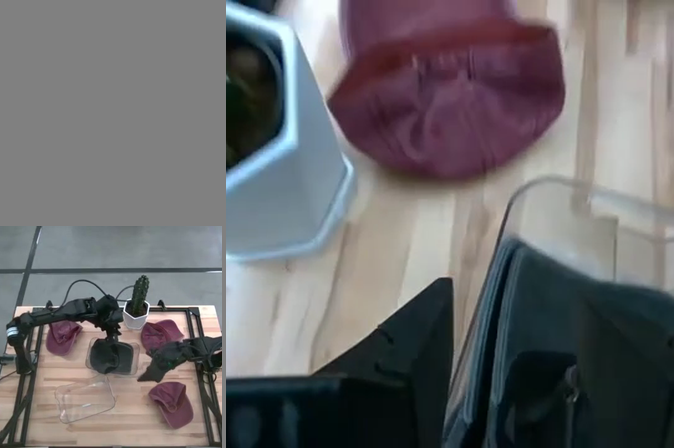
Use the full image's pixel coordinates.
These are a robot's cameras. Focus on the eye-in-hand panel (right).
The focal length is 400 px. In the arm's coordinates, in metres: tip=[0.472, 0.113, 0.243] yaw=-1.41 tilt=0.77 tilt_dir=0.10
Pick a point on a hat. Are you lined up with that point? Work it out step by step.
Hat: pixel (627, 316)
Going straight down, the gripper lands at: (486, 359)
Offset right in the picture ~ 0.020 m
Offset up in the picture ~ -0.010 m (measured in the arm's xy plane; from this camera angle, the point appears above the landing spot)
Picture right, in the arm's axes = (cos(yaw), sin(yaw)) = (cos(-1.41), sin(-1.41)) = (0.160, -0.987)
Picture up, in the arm's axes = (-sin(yaw), cos(yaw)) = (0.987, 0.160)
Move = offset right * picture right + offset up * picture up = 0.020 * (0.160, -0.987) + (-0.010) * (0.987, 0.160) = (-0.007, -0.021) m
Target = tip + move = (0.472, 0.113) + (-0.007, -0.021) = (0.465, 0.092) m
Length of the move = sqrt((-0.007)**2 + (-0.021)**2) = 0.022 m
Lined up (within 0.02 m)? 0.022 >= 0.02, so no
